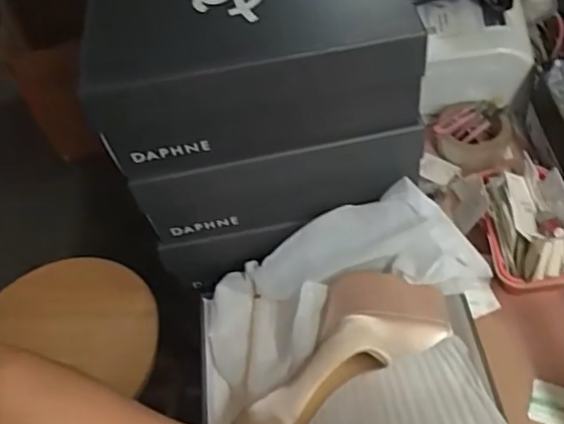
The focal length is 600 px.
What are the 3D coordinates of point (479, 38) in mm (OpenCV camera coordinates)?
(269, -236, 787)

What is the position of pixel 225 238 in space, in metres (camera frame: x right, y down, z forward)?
(-0.062, 0.029, 0.680)

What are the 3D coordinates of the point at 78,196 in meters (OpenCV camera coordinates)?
(-0.731, -0.060, 2.248)

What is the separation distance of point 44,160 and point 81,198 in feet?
0.62

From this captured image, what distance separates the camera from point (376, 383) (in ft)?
2.20

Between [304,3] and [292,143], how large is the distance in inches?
5.17

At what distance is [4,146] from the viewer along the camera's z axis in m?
2.25

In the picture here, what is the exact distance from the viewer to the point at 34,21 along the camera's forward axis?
153.4cm

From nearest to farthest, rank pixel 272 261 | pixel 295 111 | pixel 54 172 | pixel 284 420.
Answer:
pixel 295 111 → pixel 284 420 → pixel 272 261 → pixel 54 172

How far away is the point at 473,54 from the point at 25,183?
6.284 ft

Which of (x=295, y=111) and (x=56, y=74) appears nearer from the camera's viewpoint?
(x=295, y=111)

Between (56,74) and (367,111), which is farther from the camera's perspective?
(56,74)

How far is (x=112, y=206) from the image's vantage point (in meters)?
2.24

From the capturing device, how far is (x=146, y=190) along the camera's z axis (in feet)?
1.96

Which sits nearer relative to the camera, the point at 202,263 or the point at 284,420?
the point at 284,420

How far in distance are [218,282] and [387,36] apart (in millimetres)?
345

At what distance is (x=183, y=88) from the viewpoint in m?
0.51

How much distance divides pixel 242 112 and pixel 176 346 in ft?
3.00

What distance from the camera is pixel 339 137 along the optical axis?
58.0cm

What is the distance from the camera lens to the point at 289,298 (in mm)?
700

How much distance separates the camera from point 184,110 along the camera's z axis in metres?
0.53

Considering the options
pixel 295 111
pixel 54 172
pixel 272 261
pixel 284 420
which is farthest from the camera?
pixel 54 172

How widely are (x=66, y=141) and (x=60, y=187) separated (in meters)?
0.71
